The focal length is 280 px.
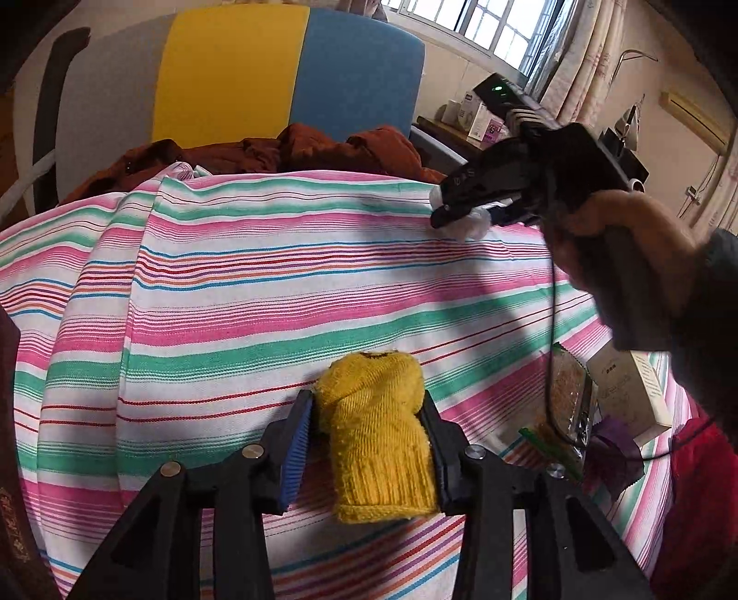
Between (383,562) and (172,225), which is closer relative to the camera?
(383,562)

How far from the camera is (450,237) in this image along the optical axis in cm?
26.4

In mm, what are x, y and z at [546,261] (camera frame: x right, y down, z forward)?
(246, -82, 318)

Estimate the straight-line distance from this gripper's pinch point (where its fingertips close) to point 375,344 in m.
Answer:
0.037

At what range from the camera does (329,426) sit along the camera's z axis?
0.097m

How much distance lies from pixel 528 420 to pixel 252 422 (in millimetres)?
161

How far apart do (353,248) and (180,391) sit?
15.4 cm

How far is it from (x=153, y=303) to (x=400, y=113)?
33.95 inches

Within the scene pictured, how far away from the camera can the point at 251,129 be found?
0.570m

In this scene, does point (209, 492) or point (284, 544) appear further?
point (284, 544)

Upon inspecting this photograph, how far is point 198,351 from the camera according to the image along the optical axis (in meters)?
0.123

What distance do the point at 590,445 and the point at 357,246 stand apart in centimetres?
22.9

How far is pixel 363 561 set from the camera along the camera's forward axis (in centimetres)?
8.4

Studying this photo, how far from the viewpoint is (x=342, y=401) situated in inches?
3.86

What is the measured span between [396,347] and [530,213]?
17.6 cm

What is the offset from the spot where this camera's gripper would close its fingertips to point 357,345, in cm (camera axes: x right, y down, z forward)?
(-0.3, -2.2, 2.4)

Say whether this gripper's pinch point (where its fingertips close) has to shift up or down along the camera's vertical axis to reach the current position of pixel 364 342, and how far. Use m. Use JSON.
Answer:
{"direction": "up", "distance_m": 0.024}

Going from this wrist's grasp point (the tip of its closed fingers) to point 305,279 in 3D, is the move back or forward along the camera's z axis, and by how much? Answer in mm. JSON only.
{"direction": "forward", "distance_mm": 45}

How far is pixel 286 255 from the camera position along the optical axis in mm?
185

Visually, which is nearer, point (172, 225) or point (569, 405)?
point (569, 405)

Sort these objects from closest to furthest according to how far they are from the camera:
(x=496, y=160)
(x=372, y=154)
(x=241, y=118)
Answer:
(x=496, y=160) → (x=372, y=154) → (x=241, y=118)

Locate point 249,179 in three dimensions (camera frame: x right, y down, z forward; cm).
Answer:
(-11.2, -14.1, 24.0)

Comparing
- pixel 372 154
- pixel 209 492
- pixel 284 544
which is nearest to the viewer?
pixel 209 492

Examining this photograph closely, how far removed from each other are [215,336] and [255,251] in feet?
0.244

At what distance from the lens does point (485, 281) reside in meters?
0.236

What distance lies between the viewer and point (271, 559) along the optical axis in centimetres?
7.6

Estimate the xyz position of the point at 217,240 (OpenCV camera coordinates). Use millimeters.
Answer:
(-102, -58, 176)
